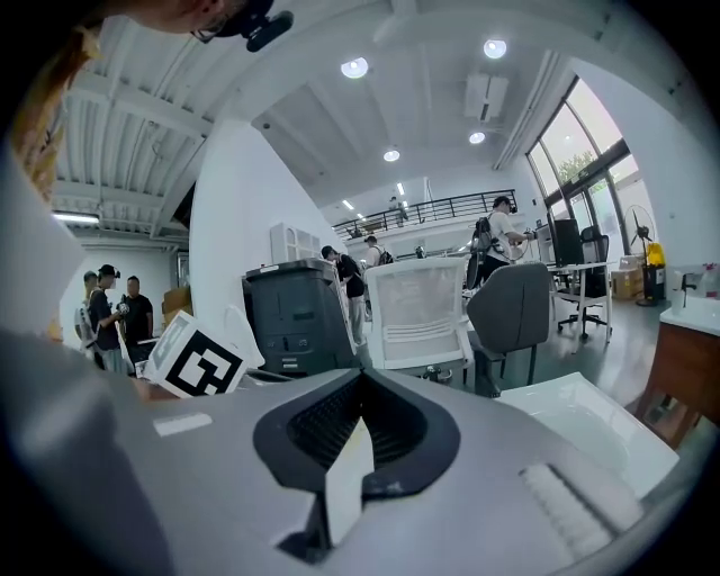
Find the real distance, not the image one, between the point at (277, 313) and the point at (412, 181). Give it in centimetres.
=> ~608.6 cm
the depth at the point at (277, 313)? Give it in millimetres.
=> Approximately 938 mm.
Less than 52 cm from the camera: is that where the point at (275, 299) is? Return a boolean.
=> false
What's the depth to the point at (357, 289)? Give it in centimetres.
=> 226.5 cm, roughly.
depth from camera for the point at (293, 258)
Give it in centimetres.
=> I'd estimate 236.0 cm.
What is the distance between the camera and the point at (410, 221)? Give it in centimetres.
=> 564.5 cm.
